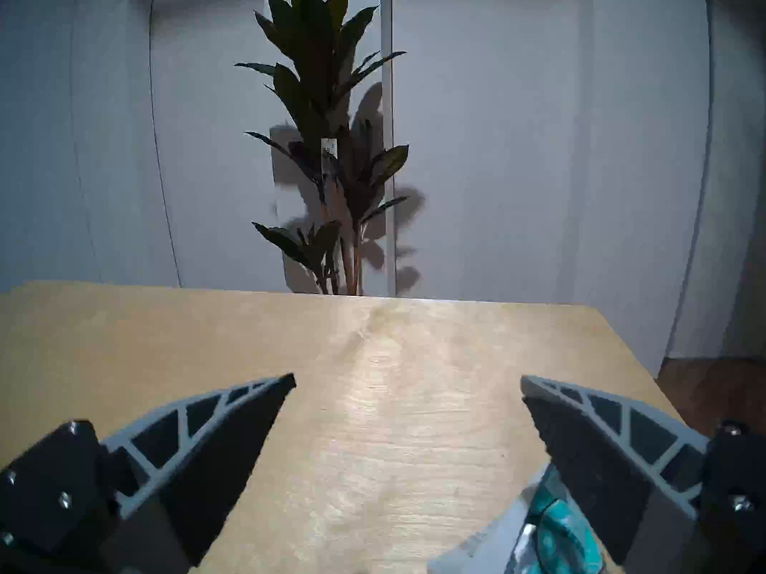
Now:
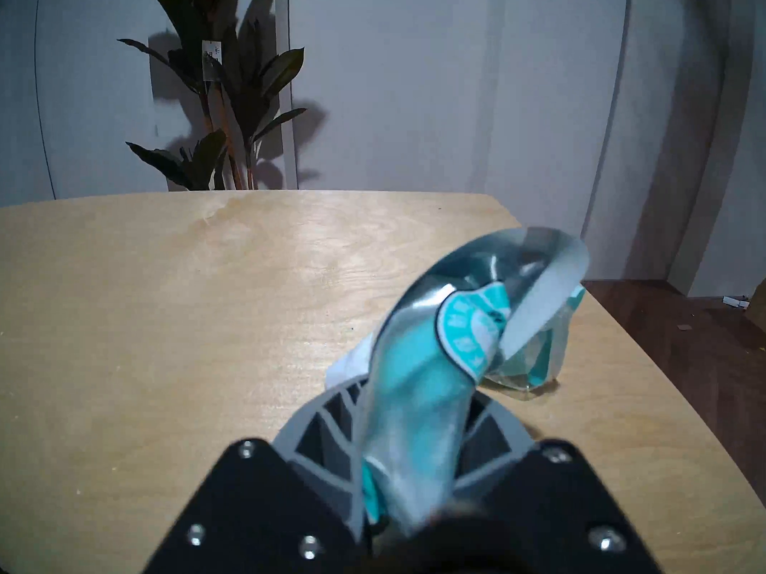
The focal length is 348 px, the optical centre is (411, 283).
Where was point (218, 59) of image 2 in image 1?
[334, 154]
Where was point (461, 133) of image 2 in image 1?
[551, 213]
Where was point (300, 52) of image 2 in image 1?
[405, 148]
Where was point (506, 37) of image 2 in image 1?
[595, 125]
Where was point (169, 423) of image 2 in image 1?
[390, 529]
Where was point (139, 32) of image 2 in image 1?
[260, 123]
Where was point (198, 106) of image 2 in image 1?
[315, 193]
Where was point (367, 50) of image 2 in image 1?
[462, 142]
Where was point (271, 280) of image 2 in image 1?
[431, 403]
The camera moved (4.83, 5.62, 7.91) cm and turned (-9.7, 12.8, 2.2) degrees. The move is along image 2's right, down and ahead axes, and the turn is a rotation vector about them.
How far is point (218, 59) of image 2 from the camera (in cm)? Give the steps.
In image 1: (334, 154)
Lens distortion: too large to triangulate
Estimated depth ≈ 99.0 cm
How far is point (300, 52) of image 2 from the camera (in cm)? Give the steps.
In image 1: (405, 148)
Lens distortion: too large to triangulate
Estimated depth ≈ 105.6 cm
